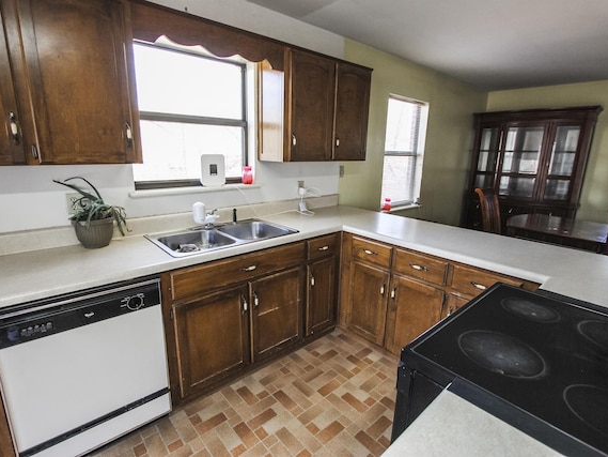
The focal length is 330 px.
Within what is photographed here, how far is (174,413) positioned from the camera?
1.82 metres

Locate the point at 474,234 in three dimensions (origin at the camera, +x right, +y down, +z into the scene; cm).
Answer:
(117, 4, 223)

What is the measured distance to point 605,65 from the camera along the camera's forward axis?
3.42 metres

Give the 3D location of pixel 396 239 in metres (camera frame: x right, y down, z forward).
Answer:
(0.61, 0.07, 2.14)

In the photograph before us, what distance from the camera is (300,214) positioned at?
276 cm

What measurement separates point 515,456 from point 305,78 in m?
2.30

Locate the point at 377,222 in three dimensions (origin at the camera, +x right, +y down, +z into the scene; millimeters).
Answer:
(576, -50, 2564)

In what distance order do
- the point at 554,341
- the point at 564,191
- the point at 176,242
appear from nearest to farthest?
the point at 554,341, the point at 176,242, the point at 564,191

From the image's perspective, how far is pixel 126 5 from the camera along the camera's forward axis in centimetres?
157

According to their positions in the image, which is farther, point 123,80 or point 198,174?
point 198,174

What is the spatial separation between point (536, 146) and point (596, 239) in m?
2.14

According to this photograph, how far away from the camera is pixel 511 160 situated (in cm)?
455

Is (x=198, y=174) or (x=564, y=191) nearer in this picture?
(x=198, y=174)

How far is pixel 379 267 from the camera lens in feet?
7.45

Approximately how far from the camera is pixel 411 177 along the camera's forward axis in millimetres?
4118

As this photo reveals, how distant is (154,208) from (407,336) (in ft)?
6.10

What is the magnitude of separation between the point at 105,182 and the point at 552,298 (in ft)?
7.48

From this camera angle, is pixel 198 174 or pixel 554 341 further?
pixel 198 174

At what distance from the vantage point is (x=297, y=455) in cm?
159

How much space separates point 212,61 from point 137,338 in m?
1.85

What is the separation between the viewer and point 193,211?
215 cm

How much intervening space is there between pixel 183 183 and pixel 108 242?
2.17 ft

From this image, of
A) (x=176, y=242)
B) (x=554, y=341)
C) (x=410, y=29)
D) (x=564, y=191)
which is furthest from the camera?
(x=564, y=191)
